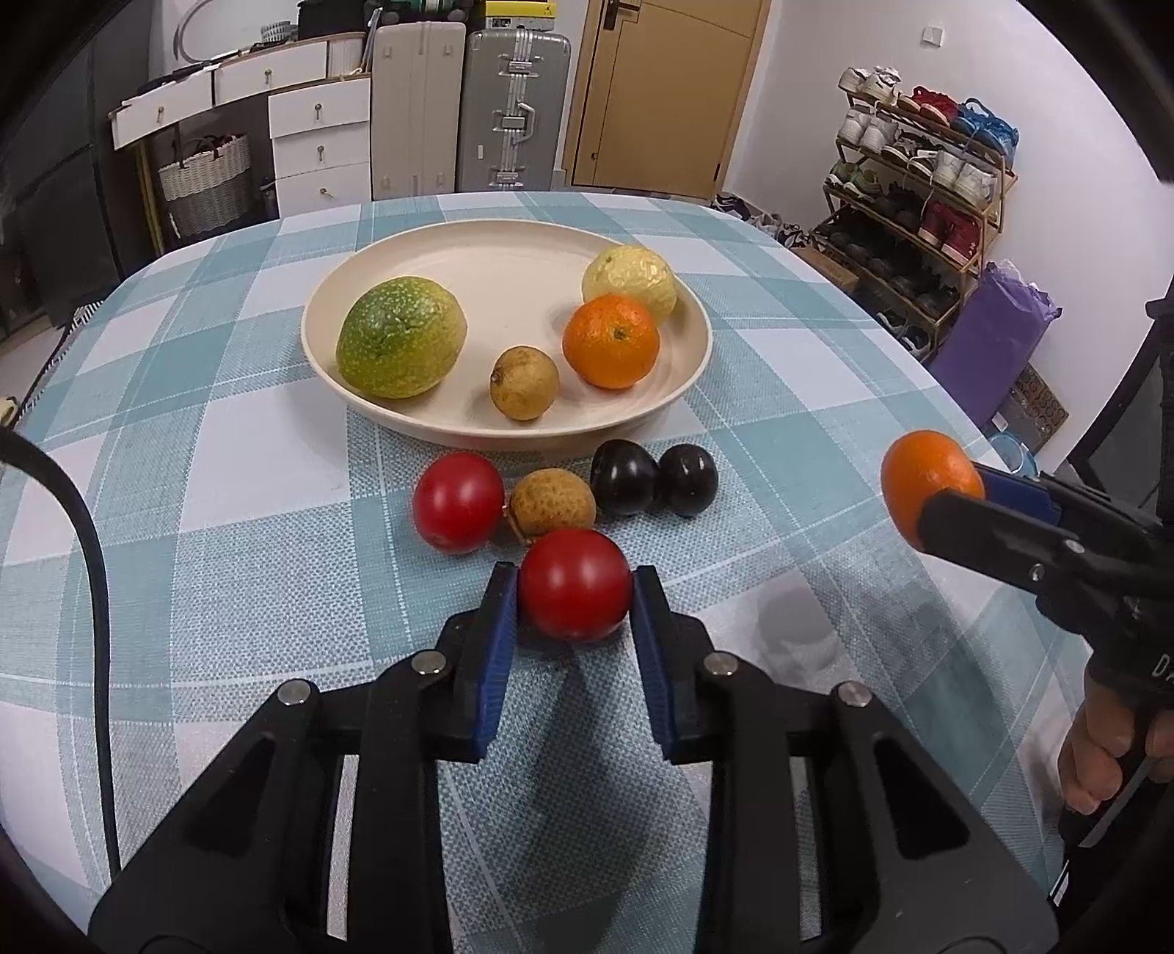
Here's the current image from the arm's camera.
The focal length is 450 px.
Operator: Sweeping a ruler's edge top-to-bottom across the picture, which object does it meet first, the yellow lemon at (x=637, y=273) or the round tomato at (x=577, y=577)?
Robot: The yellow lemon.
Operator: If a torch held at the camera lights two identical objects, which ends up lit more weakly, the round tomato at (x=577, y=577) or the yellow lemon?
Robot: The yellow lemon.
Operator: If pixel size alone were used to judge real size, would that method underestimate or overestimate the round tomato at (x=577, y=577) relative to the yellow lemon?
Robot: Overestimate.
